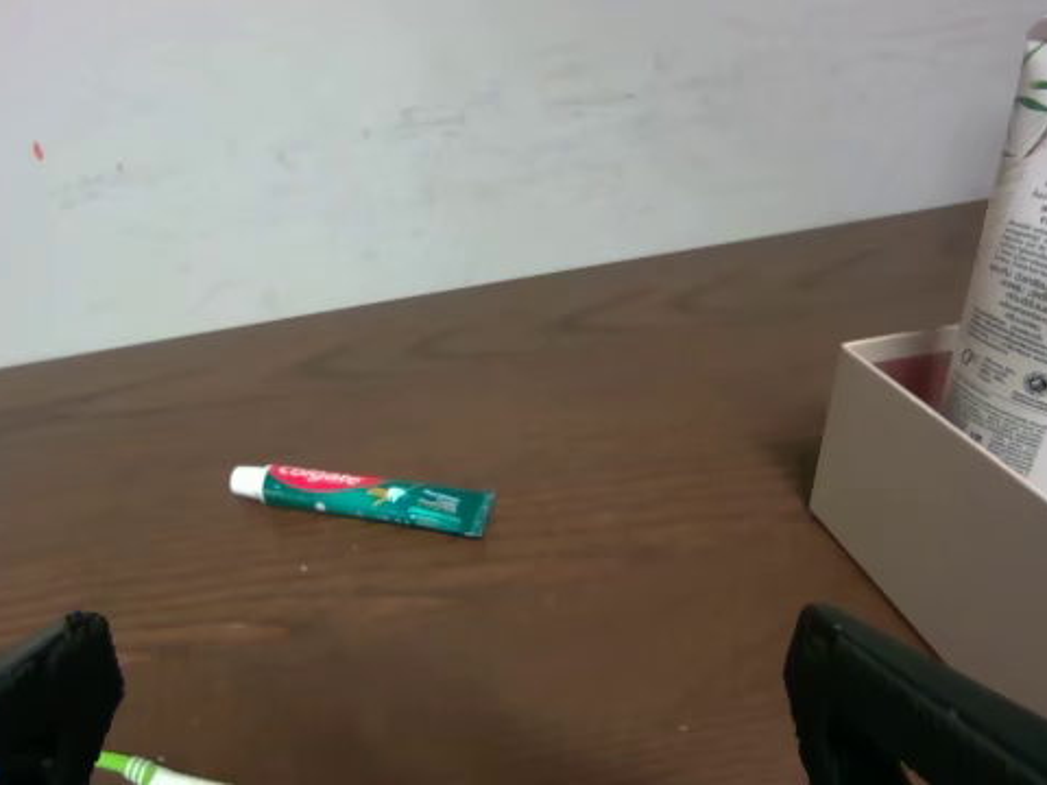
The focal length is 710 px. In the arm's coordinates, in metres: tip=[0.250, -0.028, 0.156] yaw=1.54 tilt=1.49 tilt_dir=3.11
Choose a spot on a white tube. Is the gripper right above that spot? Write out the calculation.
White tube: at (1037, 373)
Spot straight below the gripper: below the picture
Error right in the picture ≈ 0.185 m
Error up in the picture ≈ 0.126 m
Picture right, in the arm's axes = (cos(yaw), sin(yaw)) = (cos(1.54), sin(1.54)) = (0.031, 1.000)
Picture up, in the arm's axes = (-sin(yaw), cos(yaw)) = (-1.000, 0.031)
Move = error right × picture right + error up × picture up = 0.185 × (0.031, 1.000) + 0.126 × (-1.000, 0.031) = (-0.120, 0.189) m
Goal = tip + move = (0.250, -0.028) + (-0.120, 0.189) = (0.130, 0.161) m
Distance to move = √((-0.120)² + 0.189²) = 0.224 m
Lined up (within 0.02 m)? 0.224 ≥ 0.02, so no
